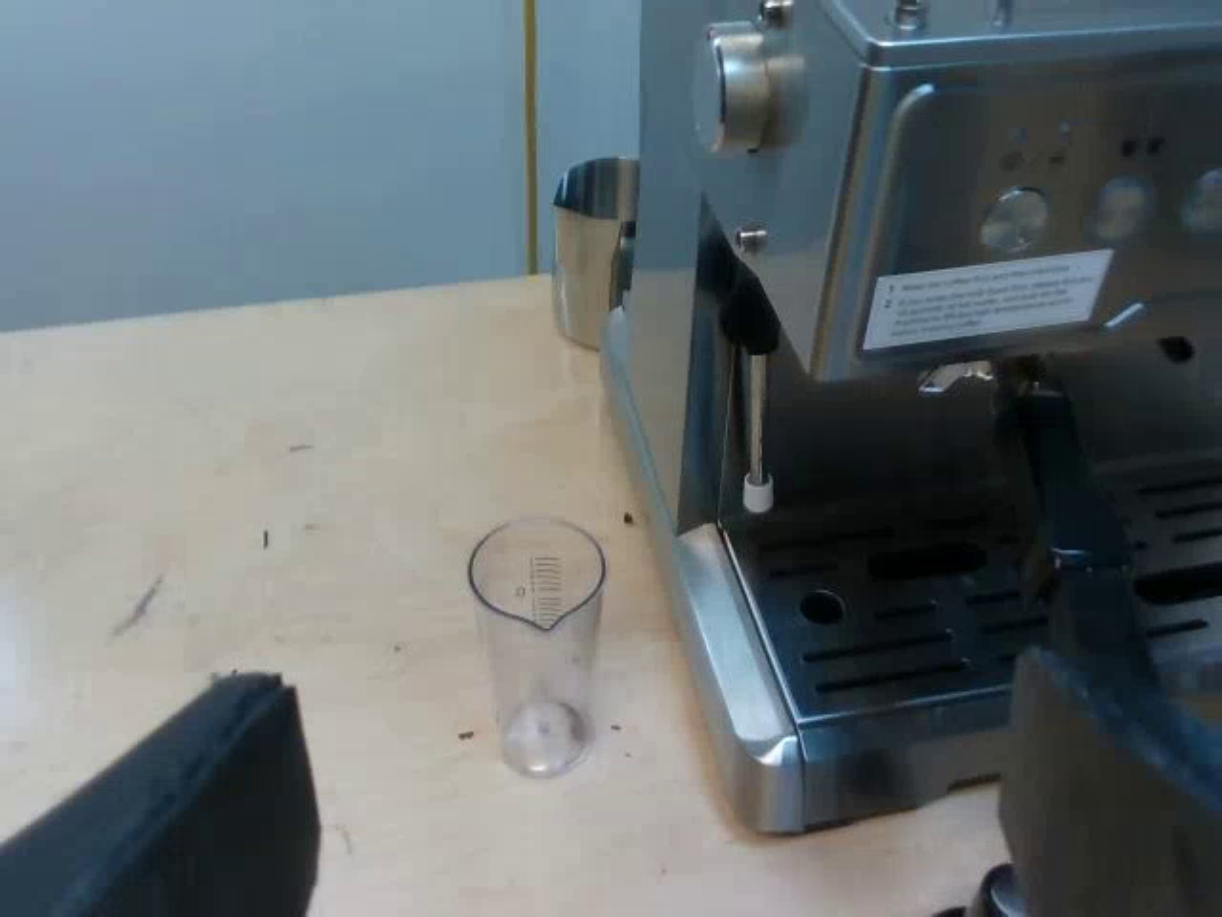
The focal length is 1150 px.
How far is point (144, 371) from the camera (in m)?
0.691
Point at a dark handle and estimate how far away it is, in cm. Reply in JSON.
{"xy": [1066, 507], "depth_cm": 33.9}
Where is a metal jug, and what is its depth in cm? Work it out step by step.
Position in the image: (594, 245)
Endpoints: (586, 346), (598, 159)
Apparent size = sqrt((598 - 586)^2 + (346 - 159)^2) = 187 px
Actual size ≈ 11.1 cm
Depth = focal length * actual size / apparent size = 1150 * 11.1 / 187 = 68.3 cm
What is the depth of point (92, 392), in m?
0.675
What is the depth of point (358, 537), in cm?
59.7
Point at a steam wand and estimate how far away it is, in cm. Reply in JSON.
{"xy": [757, 411], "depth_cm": 47.2}
